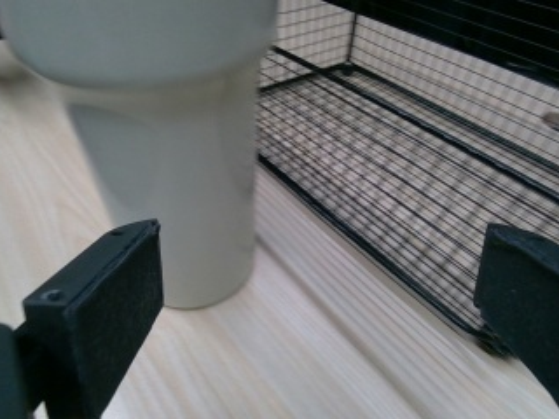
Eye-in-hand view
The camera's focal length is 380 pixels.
In this image, the depth of the tumbler seen at <168, 149> is roughly 14.3 cm.
Looking through the camera, the basket seen at <453, 166> is about 32.8 cm away.
Relative to the camera, pixel <177, 199> sits at a depth of 16.2 cm.
